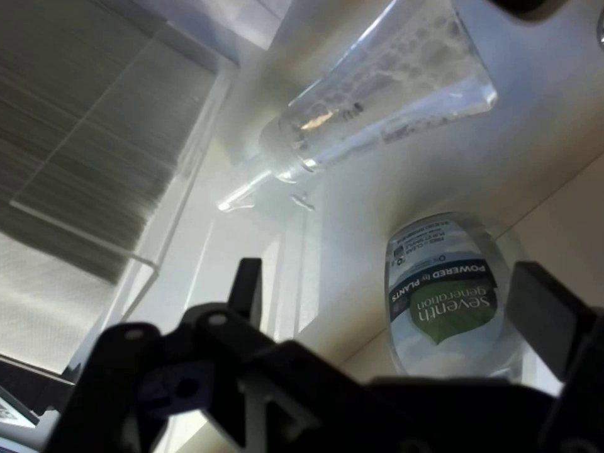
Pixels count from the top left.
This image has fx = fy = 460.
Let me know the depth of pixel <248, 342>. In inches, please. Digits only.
4.2
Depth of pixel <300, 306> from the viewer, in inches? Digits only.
17.1
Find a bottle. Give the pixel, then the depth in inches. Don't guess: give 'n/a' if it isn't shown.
<445, 302>, 11.3 inches
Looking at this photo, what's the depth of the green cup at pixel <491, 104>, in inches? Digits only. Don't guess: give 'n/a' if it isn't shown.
n/a
